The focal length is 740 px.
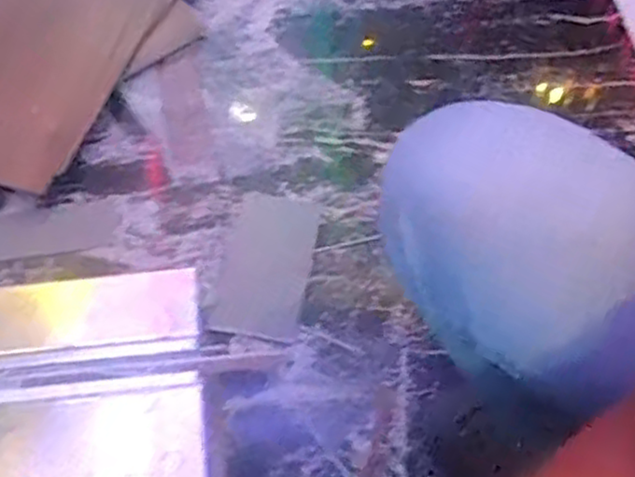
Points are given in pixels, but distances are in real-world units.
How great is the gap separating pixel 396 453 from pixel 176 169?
425 millimetres

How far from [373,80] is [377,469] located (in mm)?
499

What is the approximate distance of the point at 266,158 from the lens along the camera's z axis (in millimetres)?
923

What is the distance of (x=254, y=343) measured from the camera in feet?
2.600

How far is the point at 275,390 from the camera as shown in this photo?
0.771 meters

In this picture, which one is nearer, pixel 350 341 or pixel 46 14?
pixel 350 341

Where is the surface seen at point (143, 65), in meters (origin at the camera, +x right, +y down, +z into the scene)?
(-0.233, -0.231, 0.977)

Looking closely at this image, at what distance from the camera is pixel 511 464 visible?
731 mm

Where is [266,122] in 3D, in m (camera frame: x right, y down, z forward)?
(-0.066, -0.148, 0.947)

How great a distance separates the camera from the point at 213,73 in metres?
0.985

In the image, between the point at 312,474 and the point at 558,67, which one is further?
the point at 558,67

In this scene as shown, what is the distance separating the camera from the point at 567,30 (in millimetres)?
1025

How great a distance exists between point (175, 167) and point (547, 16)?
1.826 ft

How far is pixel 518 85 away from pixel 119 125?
0.526 metres

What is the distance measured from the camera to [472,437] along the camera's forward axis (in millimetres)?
739

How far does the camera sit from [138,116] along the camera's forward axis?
3.099 ft

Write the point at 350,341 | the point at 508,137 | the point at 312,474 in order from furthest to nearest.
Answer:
the point at 350,341 → the point at 312,474 → the point at 508,137

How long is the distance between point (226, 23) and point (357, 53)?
0.614 feet

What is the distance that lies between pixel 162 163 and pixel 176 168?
0.021m

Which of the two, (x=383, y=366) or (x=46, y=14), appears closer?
(x=383, y=366)

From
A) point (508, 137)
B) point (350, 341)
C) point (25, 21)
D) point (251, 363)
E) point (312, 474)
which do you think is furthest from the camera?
point (25, 21)

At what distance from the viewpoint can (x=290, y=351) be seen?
793mm

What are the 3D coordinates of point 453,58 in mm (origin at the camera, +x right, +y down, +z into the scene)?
(184, -243, 1004)
